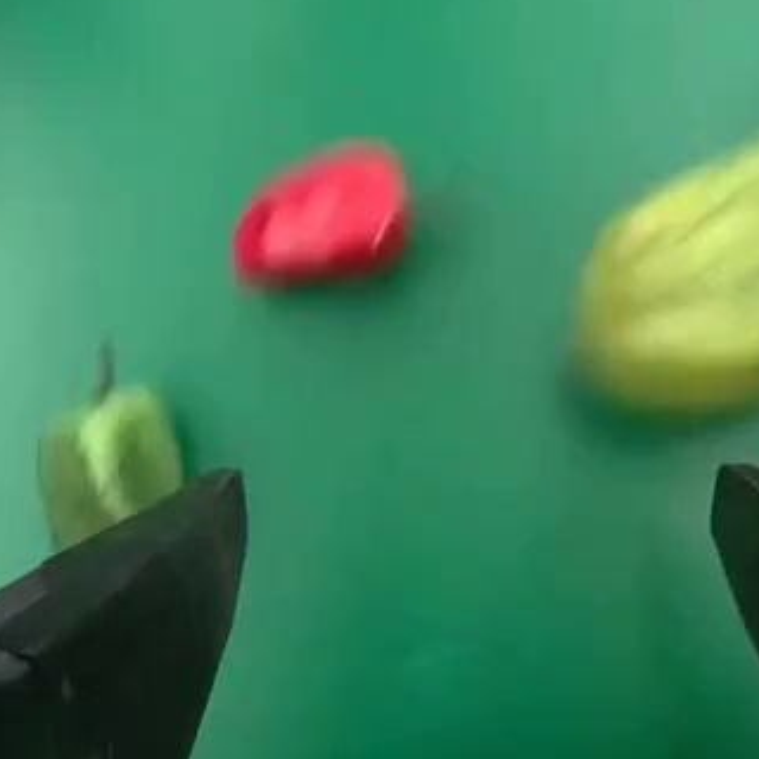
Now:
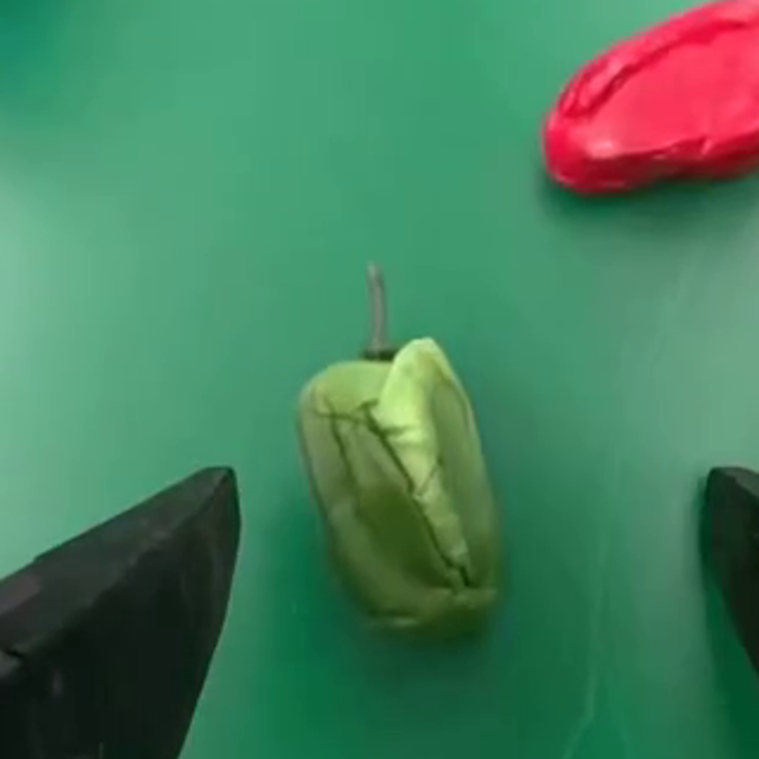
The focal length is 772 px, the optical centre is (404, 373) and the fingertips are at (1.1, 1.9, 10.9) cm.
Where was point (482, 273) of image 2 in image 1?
[202, 338]
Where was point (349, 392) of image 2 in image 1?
[73, 425]
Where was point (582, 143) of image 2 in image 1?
[258, 248]
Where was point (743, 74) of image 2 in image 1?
[350, 205]
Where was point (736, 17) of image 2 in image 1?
[347, 164]
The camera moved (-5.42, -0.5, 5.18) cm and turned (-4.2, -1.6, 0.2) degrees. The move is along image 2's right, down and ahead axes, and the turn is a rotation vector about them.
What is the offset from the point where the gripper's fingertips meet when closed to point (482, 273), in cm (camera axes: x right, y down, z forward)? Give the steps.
In image 1: (202, 338)
Lens distortion: small
Corrected for the turn = (202, 338) rotated by (4.2, 1.6, -0.2) degrees = (224, 282)
Parallax in x = 224 − 482 = -258 px
Pixels from centre = 224 − 404 = -180 px
Depth = (focal length × move right − pixels from centre × move ahead) / parallax = (772 × (-5.42) − (-180) × 5.18) / (-258) = (-4184.24 − (-932.4)) / (-258) = -3251.84 / (-258) = 12.6 cm
Right of the camera = (x − centre x) × depth / focal length = (482 − 404) × 12.6 / 772 = 1.3 cm
Down from the camera = (y − centre y) × depth / focal length = (273 − 373) × 12.6 / 772 = -1.6 cm
From the fingertips = (right, down, depth) − fingertips = (1.3, -1.6, 12.6) − (1.1, 1.9, 10.9) = (0.2, -3.5, 1.7) cm
Would the fingertips close on that exact spot? no
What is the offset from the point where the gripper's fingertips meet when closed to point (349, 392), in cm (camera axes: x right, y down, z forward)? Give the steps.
In image 1: (73, 425)
Lens distortion: small
Corrected for the turn = (73, 425) rotated by (4.2, 1.6, -0.2) degrees = (99, 369)
Parallax in x = 99 − 349 = -250 px
Pixels from centre = 99 − 404 = -305 px
Depth = (focal length × move right − pixels from centre × move ahead) / parallax = (772 × (-5.42) − (-305) × 5.18) / (-250) = (-4184.24 − (-1579.9)) / (-250) = -2604.34 / (-250) = 10.4 cm
Right of the camera = (x − centre x) × depth / focal length = (349 − 404) × 10.4 / 772 = -0.7 cm
Down from the camera = (y − centre y) × depth / focal length = (392 − 373) × 10.4 / 772 = 0.3 cm
From the fingertips = (right, down, depth) − fingertips = (-0.7, 0.3, 10.4) − (1.1, 1.9, 10.9) = (-1.8, -1.6, -0.5) cm
Would the fingertips close on that exact spot? maybe
